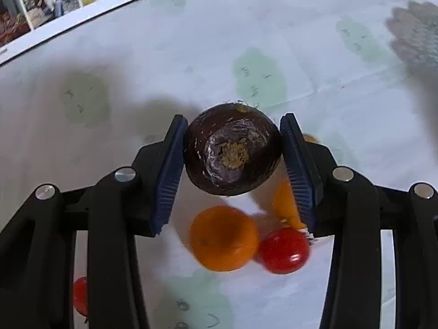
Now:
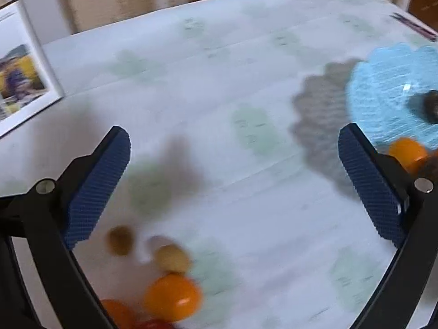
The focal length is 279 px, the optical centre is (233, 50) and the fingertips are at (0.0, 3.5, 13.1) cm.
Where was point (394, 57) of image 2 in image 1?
out of view
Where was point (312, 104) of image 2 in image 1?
[403, 29]
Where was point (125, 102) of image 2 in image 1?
[225, 2]
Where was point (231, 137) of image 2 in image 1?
[339, 42]
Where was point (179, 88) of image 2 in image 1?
out of view
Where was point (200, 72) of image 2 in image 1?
out of view
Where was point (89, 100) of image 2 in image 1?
out of view
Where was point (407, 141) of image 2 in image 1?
out of view
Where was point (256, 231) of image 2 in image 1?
[376, 128]
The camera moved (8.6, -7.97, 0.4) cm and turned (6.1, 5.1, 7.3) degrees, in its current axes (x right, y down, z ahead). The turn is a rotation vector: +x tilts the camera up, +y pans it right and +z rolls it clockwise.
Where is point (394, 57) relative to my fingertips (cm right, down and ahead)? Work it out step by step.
In image 1: out of view, so can't triangulate
Estimated depth ≈ 29.3 cm
Right of the camera ≈ 19.2 cm
Down from the camera ≈ 0.9 cm
Offset = (right, down, depth) − fingertips = (19.2, 0.9, 29.3) − (0.0, 3.5, 13.1) = (19.2, -2.6, 16.2) cm
Is that point where the fingertips would close? no
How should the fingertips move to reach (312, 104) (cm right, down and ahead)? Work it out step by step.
In image 1: (403, 29)
Lens distortion: too large to triangulate
Estimated depth ≈ 30.4 cm
Right of the camera ≈ 9.0 cm
Down from the camera ≈ 6.2 cm
Offset = (right, down, depth) − fingertips = (9.0, 6.2, 30.4) − (0.0, 3.5, 13.1) = (9.0, 2.7, 17.3) cm
Is that point where the fingertips would close? no
